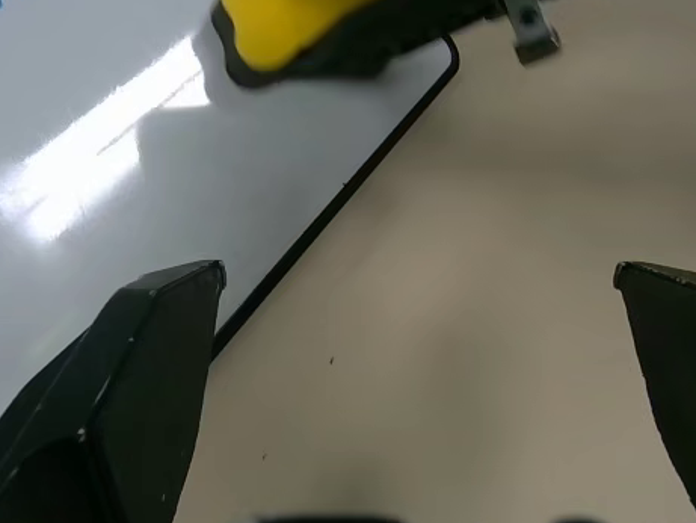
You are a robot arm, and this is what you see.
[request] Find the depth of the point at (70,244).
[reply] About 6.5 inches.
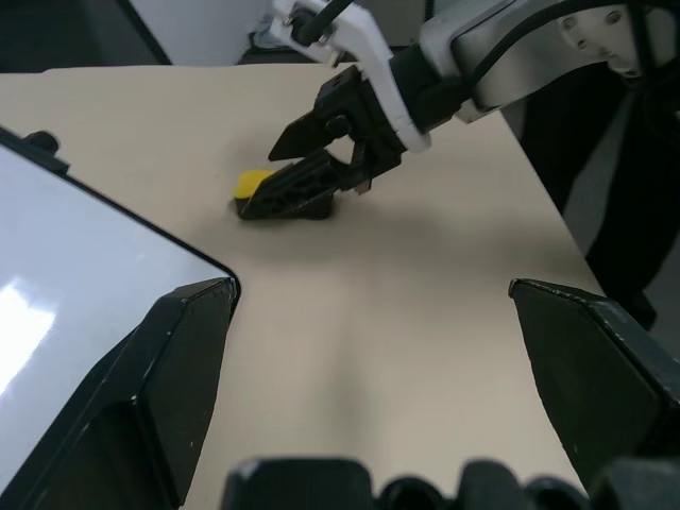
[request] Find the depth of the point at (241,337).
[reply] About 8.5 inches.
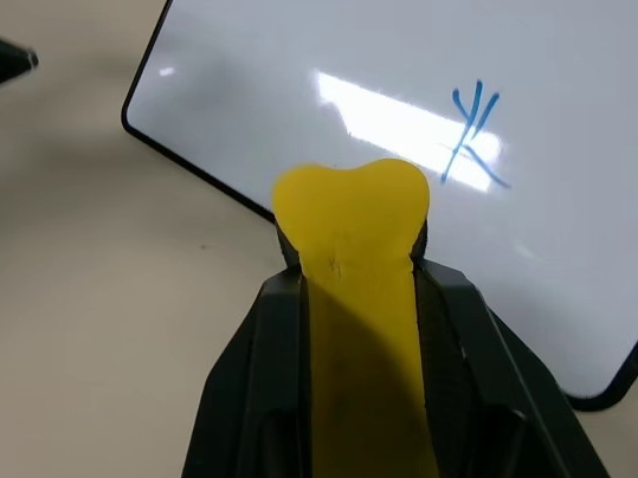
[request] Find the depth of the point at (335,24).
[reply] About 8.4 inches.
